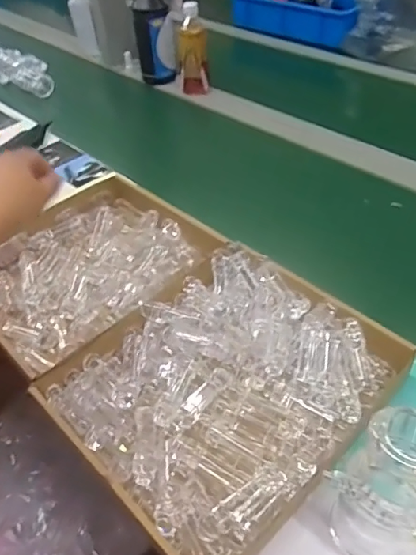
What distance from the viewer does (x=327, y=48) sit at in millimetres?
1283

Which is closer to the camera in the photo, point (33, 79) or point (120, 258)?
point (120, 258)

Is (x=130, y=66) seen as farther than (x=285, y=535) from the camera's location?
Yes

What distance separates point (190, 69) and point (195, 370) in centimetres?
77.7

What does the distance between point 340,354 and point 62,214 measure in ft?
1.51

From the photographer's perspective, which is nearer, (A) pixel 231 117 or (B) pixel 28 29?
(A) pixel 231 117

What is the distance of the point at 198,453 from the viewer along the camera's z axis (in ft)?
1.48

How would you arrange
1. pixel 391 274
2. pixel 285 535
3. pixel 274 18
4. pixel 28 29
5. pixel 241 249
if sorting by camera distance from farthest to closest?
1. pixel 28 29
2. pixel 274 18
3. pixel 391 274
4. pixel 241 249
5. pixel 285 535

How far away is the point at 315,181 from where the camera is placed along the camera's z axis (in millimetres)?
1042

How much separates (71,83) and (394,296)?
3.005ft

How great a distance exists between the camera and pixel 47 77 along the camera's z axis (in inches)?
47.00

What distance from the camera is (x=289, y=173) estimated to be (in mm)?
1057

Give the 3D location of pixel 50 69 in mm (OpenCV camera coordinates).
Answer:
(-395, -519, 1224)

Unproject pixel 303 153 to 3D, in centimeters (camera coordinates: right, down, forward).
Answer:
(20.5, -26.5, 103.6)

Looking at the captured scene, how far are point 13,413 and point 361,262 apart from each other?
29.46 inches

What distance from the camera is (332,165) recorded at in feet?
3.35

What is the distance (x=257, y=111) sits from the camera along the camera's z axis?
107.1 centimetres

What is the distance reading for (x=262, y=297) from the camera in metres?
0.56

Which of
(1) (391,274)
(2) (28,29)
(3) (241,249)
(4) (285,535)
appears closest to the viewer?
(4) (285,535)

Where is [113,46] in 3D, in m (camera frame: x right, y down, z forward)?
(-0.239, -0.584, 1.234)

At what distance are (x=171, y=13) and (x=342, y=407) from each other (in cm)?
98.3

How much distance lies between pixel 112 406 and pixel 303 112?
1146 millimetres

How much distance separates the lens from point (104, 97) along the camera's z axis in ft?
3.96
